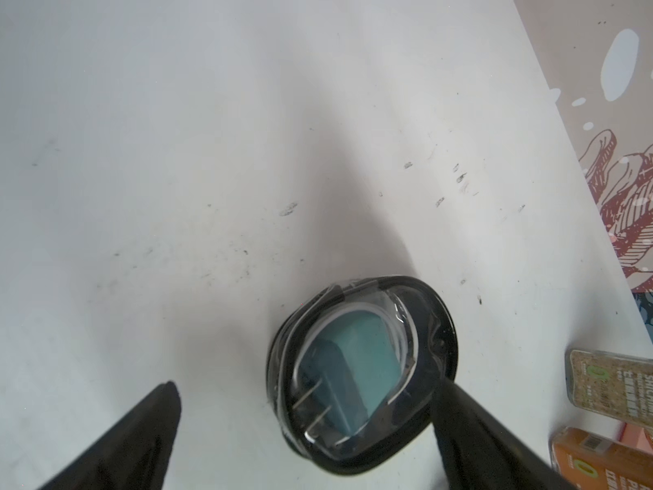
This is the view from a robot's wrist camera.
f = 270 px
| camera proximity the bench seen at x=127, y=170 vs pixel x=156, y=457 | Pixel x=156, y=457 |
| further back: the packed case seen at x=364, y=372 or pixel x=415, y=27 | Pixel x=415, y=27 |
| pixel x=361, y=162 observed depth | 0.20 metres |
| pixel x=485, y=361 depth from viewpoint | 0.24 metres |
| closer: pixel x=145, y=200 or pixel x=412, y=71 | Pixel x=145, y=200 |
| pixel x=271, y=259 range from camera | 0.16 metres |
